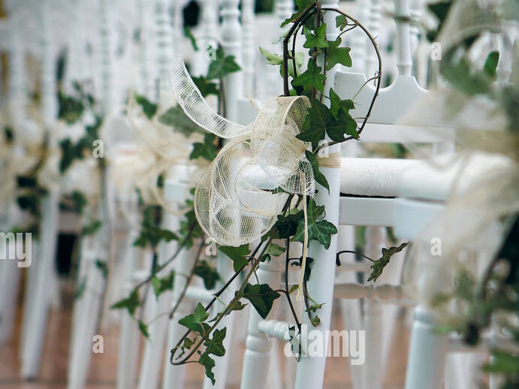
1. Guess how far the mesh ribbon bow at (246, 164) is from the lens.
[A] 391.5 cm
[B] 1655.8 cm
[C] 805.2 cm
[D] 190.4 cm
D
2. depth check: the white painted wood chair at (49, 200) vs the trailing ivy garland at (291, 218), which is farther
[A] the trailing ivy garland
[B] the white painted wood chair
B
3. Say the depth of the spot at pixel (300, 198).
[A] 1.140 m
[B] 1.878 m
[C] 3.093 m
B
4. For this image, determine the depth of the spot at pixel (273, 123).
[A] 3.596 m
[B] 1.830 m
B
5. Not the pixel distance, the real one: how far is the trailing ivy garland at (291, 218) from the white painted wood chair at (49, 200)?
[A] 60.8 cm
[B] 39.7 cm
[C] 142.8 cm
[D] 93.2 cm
C
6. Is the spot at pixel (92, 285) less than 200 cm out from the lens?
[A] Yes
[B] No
B
